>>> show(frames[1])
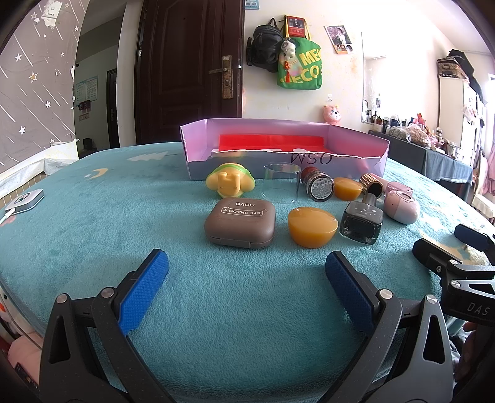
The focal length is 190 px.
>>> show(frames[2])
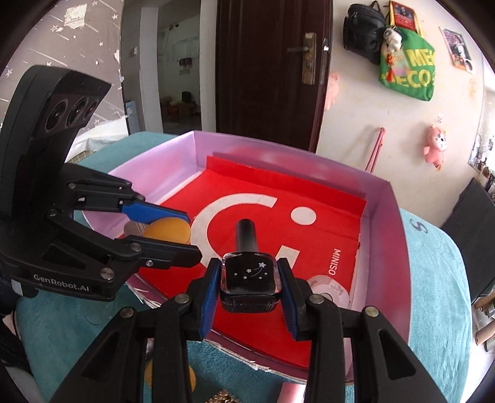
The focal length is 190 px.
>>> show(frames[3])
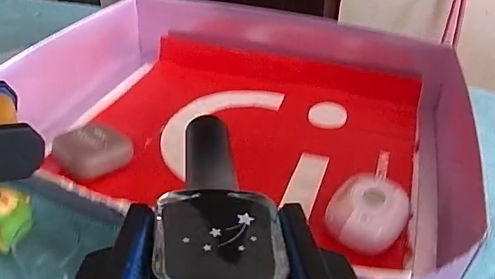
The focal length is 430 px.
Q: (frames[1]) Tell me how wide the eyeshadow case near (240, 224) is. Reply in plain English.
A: That'd be about 46mm.
